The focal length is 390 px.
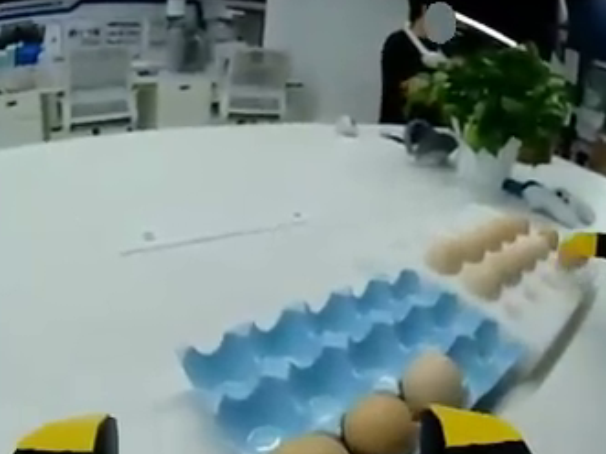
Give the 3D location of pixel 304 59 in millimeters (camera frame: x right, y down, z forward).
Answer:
(40, -1478, 3222)

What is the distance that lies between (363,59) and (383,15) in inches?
20.38

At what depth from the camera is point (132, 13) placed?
18.375 feet

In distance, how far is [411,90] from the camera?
0.852m

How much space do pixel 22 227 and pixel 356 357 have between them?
43.5cm

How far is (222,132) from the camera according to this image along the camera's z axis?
0.984 metres

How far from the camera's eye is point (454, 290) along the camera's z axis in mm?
341

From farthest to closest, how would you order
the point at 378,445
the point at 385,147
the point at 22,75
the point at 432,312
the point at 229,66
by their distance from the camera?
the point at 229,66 > the point at 22,75 > the point at 385,147 > the point at 432,312 > the point at 378,445

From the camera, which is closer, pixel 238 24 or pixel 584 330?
pixel 584 330

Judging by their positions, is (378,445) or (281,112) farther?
(281,112)

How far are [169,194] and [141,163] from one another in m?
0.180

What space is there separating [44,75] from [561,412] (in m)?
2.736

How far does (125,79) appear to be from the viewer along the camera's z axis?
7.063 feet

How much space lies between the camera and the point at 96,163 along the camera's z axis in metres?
0.663

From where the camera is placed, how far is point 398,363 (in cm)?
26.2

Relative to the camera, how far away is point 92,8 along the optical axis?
16.942 feet

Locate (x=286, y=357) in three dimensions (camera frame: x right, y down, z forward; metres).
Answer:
(-0.011, 0.093, 0.265)

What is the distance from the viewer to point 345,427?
0.188 m

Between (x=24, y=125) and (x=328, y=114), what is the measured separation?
7.474 feet

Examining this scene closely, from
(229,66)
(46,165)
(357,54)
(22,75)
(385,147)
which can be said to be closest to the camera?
(46,165)

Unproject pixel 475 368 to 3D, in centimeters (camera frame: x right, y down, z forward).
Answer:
(13.4, 10.7, 26.4)

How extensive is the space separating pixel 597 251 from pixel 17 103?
2.603 meters

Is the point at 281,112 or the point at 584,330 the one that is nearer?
the point at 584,330
